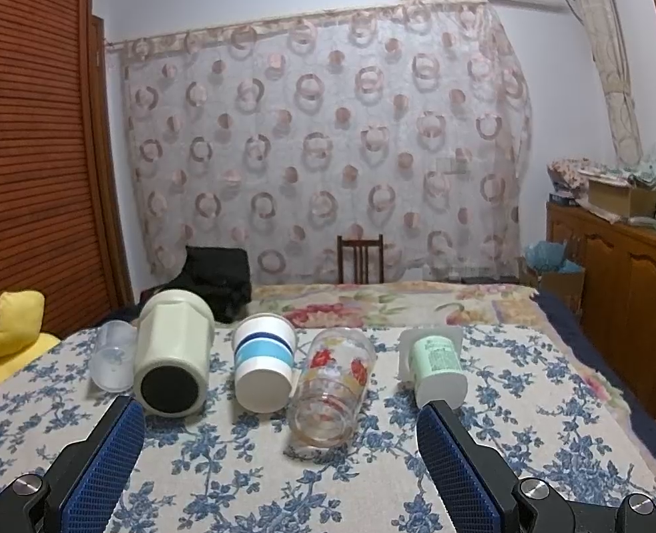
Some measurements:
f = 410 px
is the camera less than 7.8 feet away from the spot at pixel (499, 308)
Write 1 for yes and 0 for no.
=> 1
is the camera less than 3 feet away from the spot at pixel (348, 4)
Write 1 for yes and 0 for no.
=> 0
is the camera less than 4.8 feet away from the spot at pixel (404, 242)
Write 1 for yes and 0 for no.
=> 0
is the camera less than 0.5 feet away from the spot at pixel (420, 366)
Write 1 for yes and 0 for no.
=> 0
is the camera less than 20 feet away from the spot at pixel (303, 270)
Write 1 for yes and 0 for no.
=> 1
is the camera less than 2 feet away from the spot at pixel (59, 292)
Write 1 for yes and 0 for no.
=> 0
